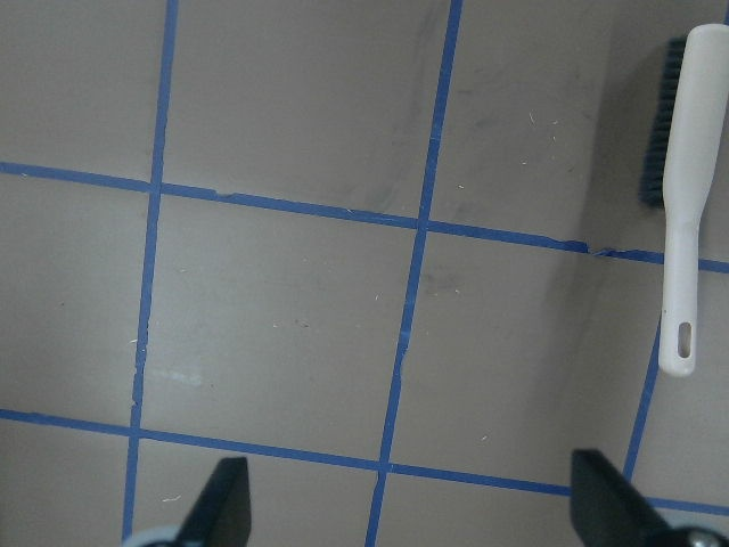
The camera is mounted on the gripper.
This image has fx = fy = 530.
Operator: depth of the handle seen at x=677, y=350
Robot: Its depth is about 0.409 meters.
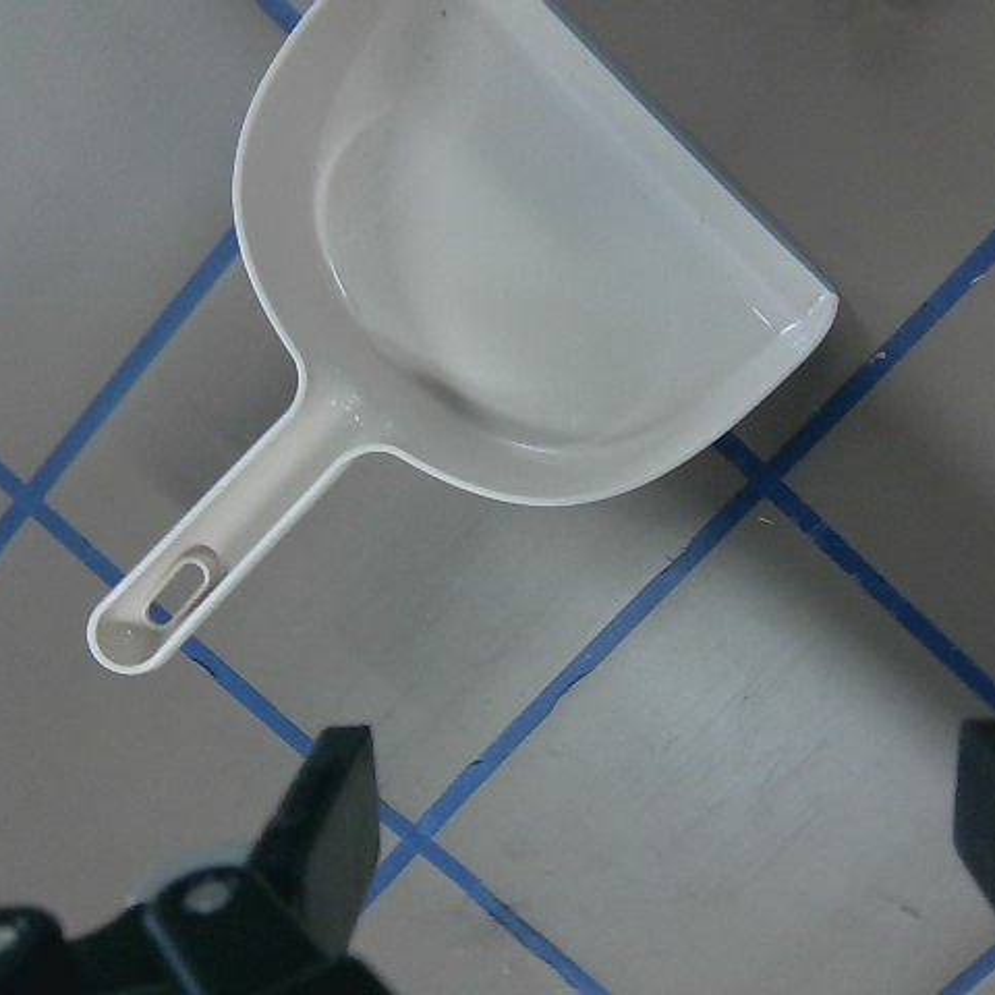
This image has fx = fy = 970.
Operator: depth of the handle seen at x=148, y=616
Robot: Its depth is about 0.358 meters.
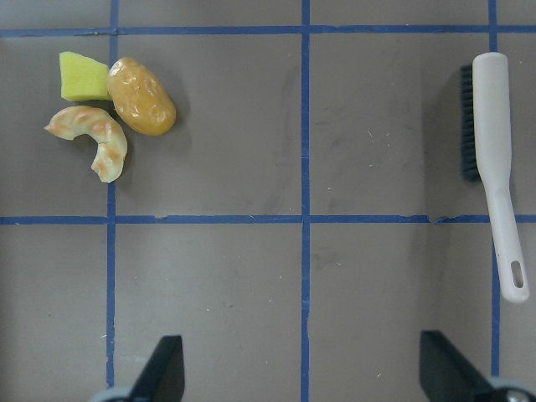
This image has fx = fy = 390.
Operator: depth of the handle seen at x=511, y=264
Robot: Its depth is about 0.400 meters.
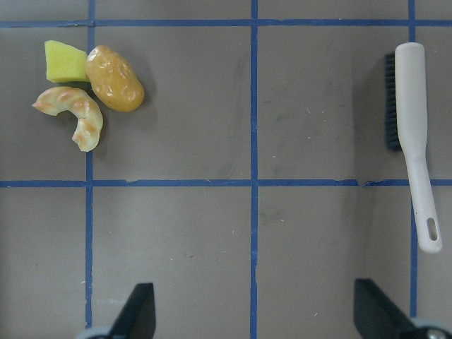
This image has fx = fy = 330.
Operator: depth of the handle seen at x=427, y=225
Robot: Its depth is about 0.399 meters.
